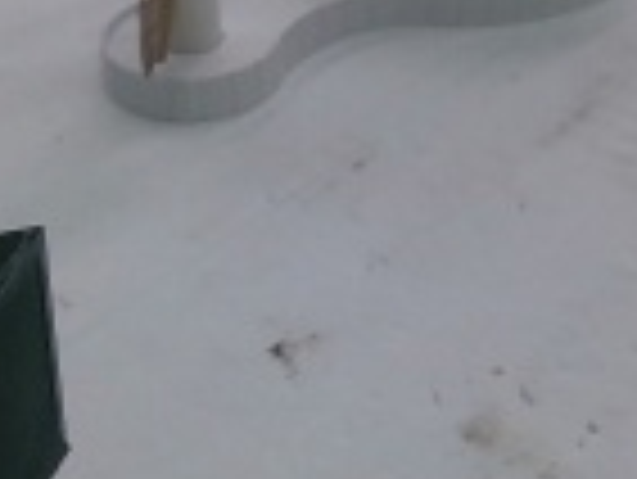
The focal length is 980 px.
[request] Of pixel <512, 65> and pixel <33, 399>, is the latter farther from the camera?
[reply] no
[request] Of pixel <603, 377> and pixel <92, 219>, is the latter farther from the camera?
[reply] yes
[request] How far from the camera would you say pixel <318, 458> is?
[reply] Looks like 21.1 centimetres.
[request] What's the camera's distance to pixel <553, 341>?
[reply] It's 23.7 centimetres away.
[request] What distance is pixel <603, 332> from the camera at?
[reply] Maybe 23.9 centimetres.
